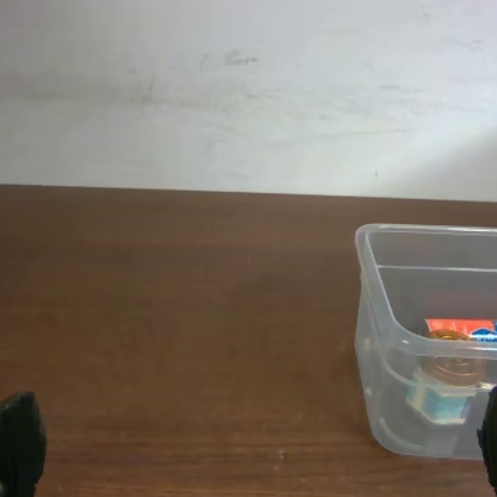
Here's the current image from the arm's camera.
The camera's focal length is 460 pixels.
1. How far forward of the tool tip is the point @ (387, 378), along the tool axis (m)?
0.124 m
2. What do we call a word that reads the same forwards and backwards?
It is called a palindrome.
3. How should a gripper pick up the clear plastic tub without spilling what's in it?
Grip the rim and keep it level
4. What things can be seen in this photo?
A clear plastic bin with a few small items in it sits on a brown wooden surface by a pale wall, with dark gripper tips at the edges.
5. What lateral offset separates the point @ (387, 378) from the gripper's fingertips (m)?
right: 0.067 m
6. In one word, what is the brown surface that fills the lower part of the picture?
Table
